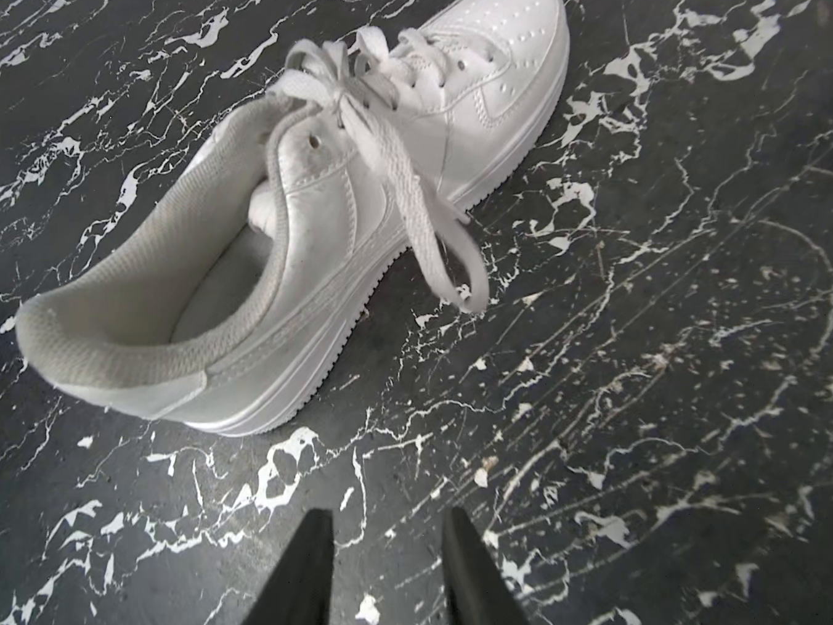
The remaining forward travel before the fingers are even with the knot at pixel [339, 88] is 3.9in.
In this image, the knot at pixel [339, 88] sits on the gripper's left.
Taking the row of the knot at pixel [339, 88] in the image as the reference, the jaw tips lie below it.
